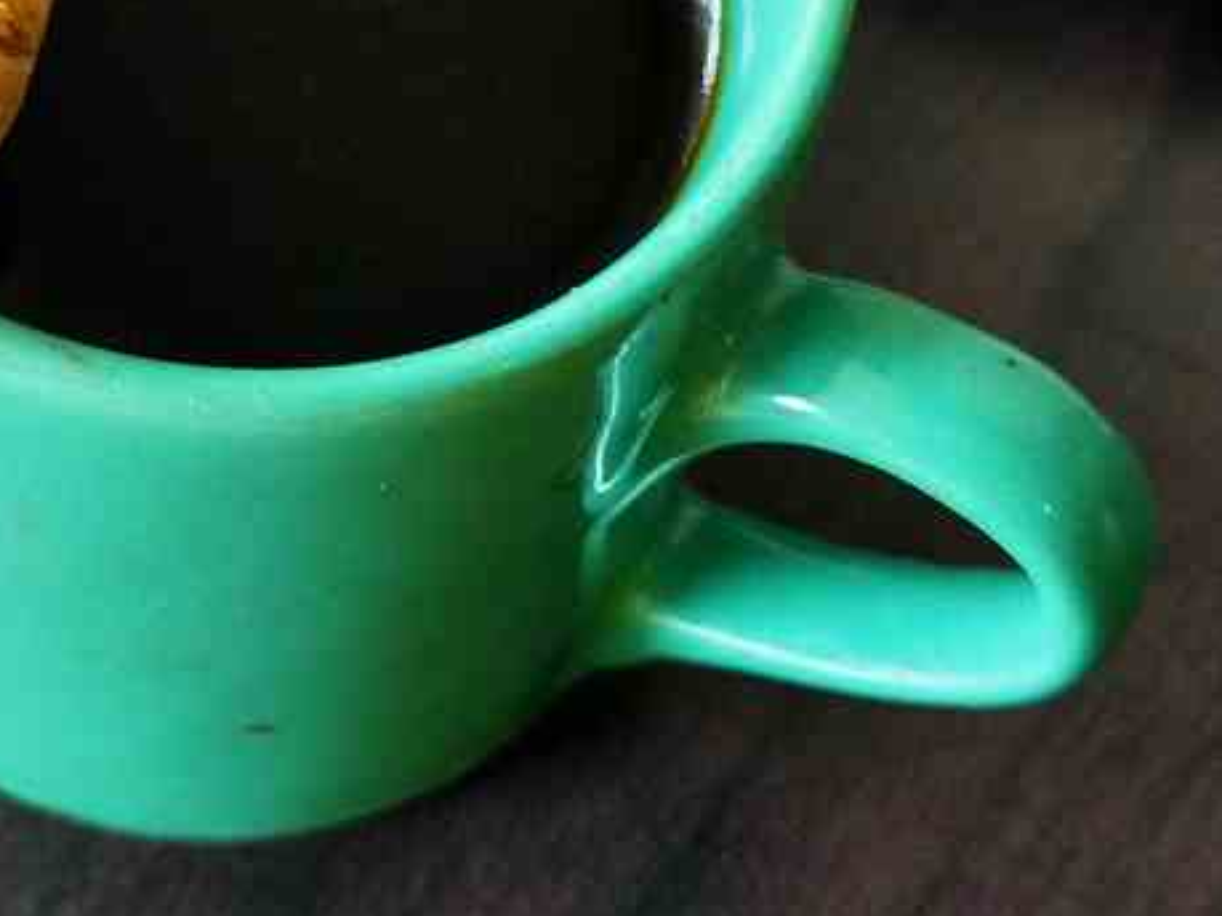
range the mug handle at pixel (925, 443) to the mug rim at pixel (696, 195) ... 25mm.
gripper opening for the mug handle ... 33mm.
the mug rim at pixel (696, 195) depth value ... 245mm.
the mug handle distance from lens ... 252mm.
